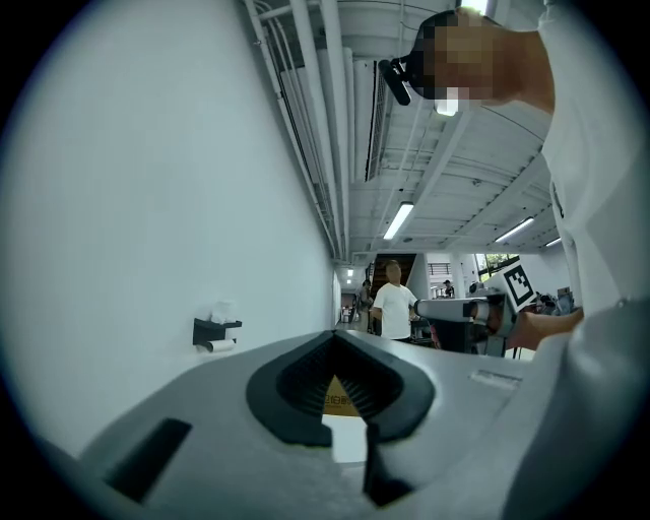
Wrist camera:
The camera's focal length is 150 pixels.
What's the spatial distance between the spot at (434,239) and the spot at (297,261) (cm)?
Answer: around 387.8 centimetres
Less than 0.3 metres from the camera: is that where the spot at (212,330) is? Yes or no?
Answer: no
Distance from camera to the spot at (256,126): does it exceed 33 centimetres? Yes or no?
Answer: yes
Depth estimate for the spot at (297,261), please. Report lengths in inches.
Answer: around 63.1 inches
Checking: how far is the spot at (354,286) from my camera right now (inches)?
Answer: around 173.9 inches
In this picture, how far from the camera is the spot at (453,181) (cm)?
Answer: around 183.8 centimetres
